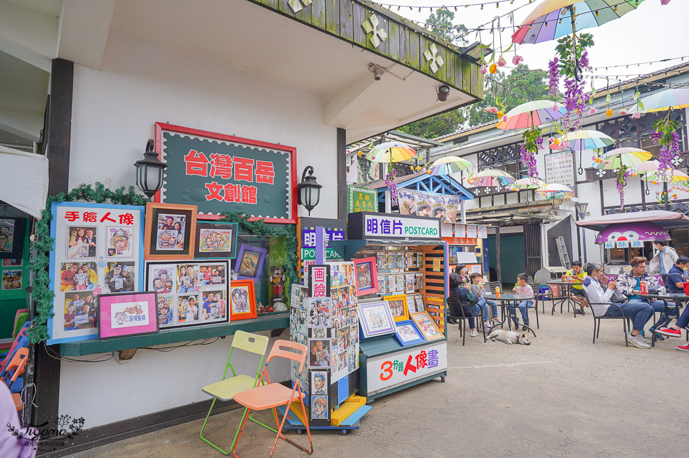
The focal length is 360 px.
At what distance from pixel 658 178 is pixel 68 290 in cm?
1431

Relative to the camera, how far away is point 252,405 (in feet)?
9.66

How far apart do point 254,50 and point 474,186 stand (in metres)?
14.4

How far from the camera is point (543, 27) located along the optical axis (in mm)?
3729

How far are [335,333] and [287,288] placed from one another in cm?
112

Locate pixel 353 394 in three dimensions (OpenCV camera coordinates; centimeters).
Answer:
(11, 192, 422)

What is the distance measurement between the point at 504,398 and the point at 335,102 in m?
4.38

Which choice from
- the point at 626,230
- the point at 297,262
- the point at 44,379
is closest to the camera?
the point at 44,379

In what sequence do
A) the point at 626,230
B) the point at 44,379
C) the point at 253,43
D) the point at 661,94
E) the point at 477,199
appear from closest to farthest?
the point at 44,379, the point at 253,43, the point at 661,94, the point at 626,230, the point at 477,199

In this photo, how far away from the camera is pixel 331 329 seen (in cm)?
378

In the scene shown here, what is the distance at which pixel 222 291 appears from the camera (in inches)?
159

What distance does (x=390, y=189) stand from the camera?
9.56 meters

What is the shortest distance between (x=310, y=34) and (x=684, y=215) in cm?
1192

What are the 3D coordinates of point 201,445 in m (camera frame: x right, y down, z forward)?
(-1.32, 2.01, 3.37)

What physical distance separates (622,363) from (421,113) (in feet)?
16.5

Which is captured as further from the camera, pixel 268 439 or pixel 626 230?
pixel 626 230

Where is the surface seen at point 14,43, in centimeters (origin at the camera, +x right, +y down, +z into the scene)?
(-298, -168, 329)

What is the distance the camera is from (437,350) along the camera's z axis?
5000mm

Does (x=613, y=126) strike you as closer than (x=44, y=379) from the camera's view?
No

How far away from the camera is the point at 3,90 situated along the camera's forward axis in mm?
4609

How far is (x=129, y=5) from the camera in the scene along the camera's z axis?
332 centimetres

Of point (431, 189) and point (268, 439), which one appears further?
point (431, 189)

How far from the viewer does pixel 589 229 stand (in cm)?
1279
